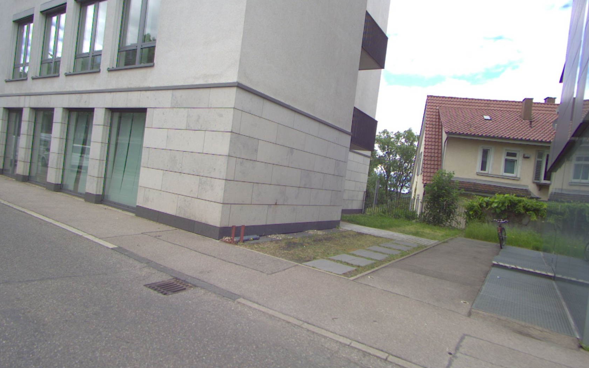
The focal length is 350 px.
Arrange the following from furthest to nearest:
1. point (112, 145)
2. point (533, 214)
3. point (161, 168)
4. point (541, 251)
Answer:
point (533, 214)
point (541, 251)
point (112, 145)
point (161, 168)

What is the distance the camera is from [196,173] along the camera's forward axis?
8025 millimetres

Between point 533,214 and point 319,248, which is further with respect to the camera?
point 533,214

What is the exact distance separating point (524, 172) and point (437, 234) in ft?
33.5

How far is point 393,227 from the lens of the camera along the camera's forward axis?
14.7 metres

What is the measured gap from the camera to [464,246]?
1141 cm

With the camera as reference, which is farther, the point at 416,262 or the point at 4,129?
the point at 4,129

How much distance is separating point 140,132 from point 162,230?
3.68 meters

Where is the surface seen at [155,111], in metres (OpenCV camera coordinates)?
(-3.57, -1.80, 8.98)

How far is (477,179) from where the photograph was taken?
20929 millimetres

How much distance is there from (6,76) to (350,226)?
15.5 metres

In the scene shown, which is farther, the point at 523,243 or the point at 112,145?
the point at 523,243

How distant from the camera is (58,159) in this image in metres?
11.9

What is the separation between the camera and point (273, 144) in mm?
8737

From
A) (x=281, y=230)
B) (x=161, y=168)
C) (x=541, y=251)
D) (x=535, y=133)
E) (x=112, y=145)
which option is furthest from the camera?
(x=535, y=133)

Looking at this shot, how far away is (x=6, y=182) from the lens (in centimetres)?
1294

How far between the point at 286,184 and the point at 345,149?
357cm

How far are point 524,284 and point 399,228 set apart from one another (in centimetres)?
771

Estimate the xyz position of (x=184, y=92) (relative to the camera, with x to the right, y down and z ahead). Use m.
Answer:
(-2.64, -2.11, 8.39)

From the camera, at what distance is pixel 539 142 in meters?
19.7

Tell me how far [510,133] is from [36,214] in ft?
74.9

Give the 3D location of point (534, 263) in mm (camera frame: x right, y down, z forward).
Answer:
(6170, 1968, 8828)

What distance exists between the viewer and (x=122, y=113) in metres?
10.5
